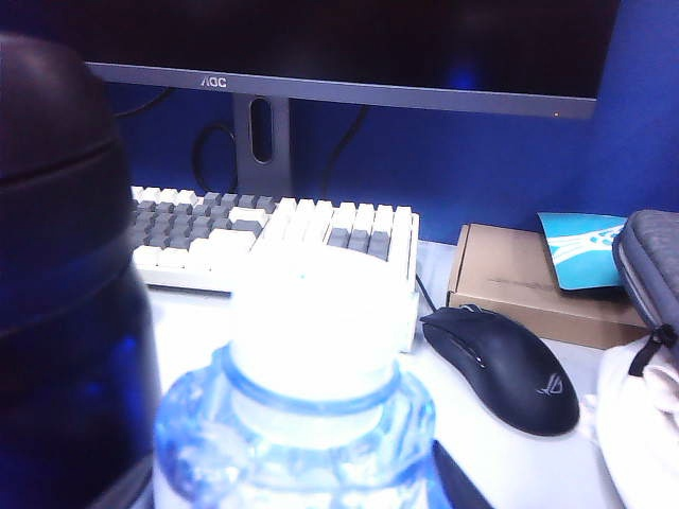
<question>If I'm looking through this camera, how far away is the keyboard, in cm? Roughly is fine. Return JSON.</question>
<answer>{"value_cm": 44}</answer>
<question>how long is the thing, the black mouse
In cm, please. Roughly is fine. Return JSON.</question>
<answer>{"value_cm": 11}</answer>
<question>How wide do my fingers need to spread to hold the black mouse, in cm? Roughly is fine. Return JSON.</question>
<answer>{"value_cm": 5}</answer>
<question>Straight-line distance, the black mouse at (510, 368) to the keyboard at (192, 239), in cm? Roughly is fine. Return JSON.</question>
<answer>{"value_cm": 29}</answer>
